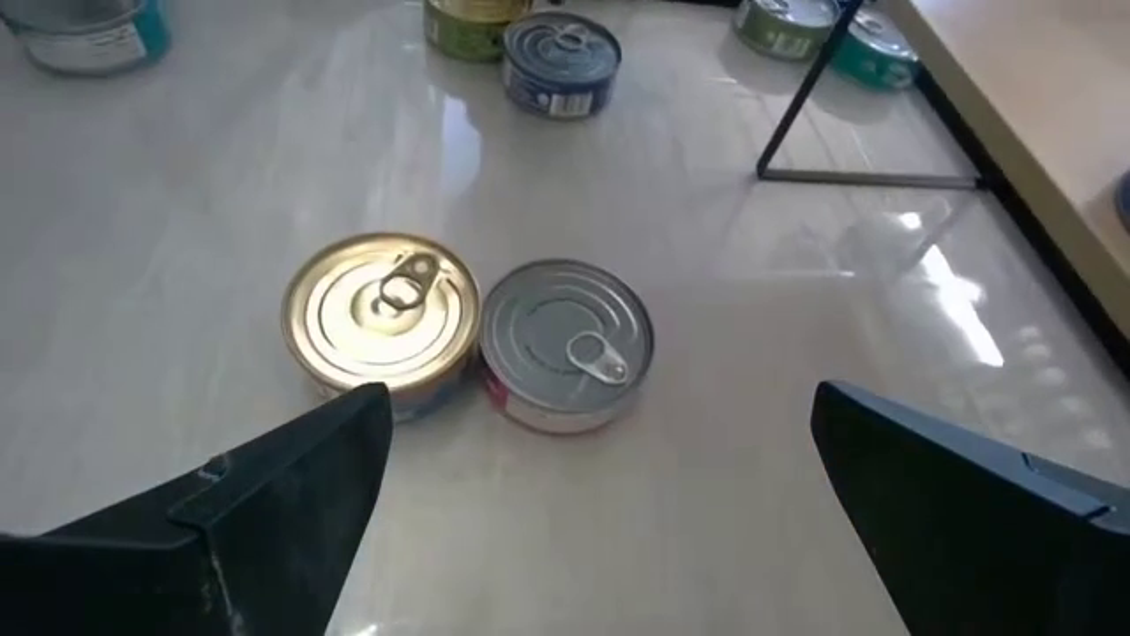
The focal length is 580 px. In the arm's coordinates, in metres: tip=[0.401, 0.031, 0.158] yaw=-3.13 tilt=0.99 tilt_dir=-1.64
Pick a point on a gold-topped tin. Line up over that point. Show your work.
Gold-topped tin: at (382, 294)
Going straight down, the gripper lands at: (541, 591)
Offset right in the image ≈ -0.080 m
Offset up in the image ≈ 0.115 m
Image right, in the arm's axes = (cos(yaw), sin(yaw)) = (cos(-3.13), sin(-3.13)) = (-1.000, -0.012)
Image up, in the arm's axes = (-sin(yaw), cos(yaw)) = (0.012, -1.000)
Move = offset right × image right + offset up × image up = -0.080 × (-1.000, -0.012) + 0.115 × (0.012, -1.000) = (0.081, -0.114) m
Target = tip + move = (0.401, 0.031) + (0.081, -0.114) = (0.482, -0.083) m
Distance to move = √(0.081² + (-0.114)²) = 0.140 m
Lined up to begin with (within 0.02 m)? 0.140 ≥ 0.02, so no
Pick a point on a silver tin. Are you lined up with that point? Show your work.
Silver tin: at (567, 338)
Going straight down, the gripper lands at: (541, 591)
Offset right in the image ≈ 0.007 m
Offset up in the image ≈ 0.104 m
Image right, in the arm's axes = (cos(yaw), sin(yaw)) = (cos(-3.13), sin(-3.13)) = (-1.000, -0.012)
Image up, in the arm's axes = (-sin(yaw), cos(yaw)) = (0.012, -1.000)
Move = offset right × image right + offset up × image up = 0.007 × (-1.000, -0.012) + 0.104 × (0.012, -1.000) = (-0.006, -0.104) m
Target = tip + move = (0.401, 0.031) + (-0.006, -0.104) = (0.395, -0.073) m
Distance to move = √((-0.006)² + (-0.104)²) = 0.104 m
Lined up (within 0.02 m)? 0.104 ≥ 0.02, so no
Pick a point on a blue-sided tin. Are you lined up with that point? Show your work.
Blue-sided tin: at (562, 52)
Going straight down, the gripper lands at: (541, 591)
Offset right in the image ≈ 0.003 m
Offset up in the image ≈ 0.344 m
Image right, in the arm's axes = (cos(yaw), sin(yaw)) = (cos(-3.13), sin(-3.13)) = (-1.000, -0.012)
Image up, in the arm's axes = (-sin(yaw), cos(yaw)) = (0.012, -1.000)
Move = offset right × image right + offset up × image up = 0.003 × (-1.000, -0.012) + 0.344 × (0.012, -1.000) = (0.001, -0.344) m
Target = tip + move = (0.401, 0.031) + (0.001, -0.344) = (0.402, -0.313) m
Distance to move = √(0.001² + (-0.344)²) = 0.344 m
Lined up (within 0.02 m)? 0.344 ≥ 0.02, so no
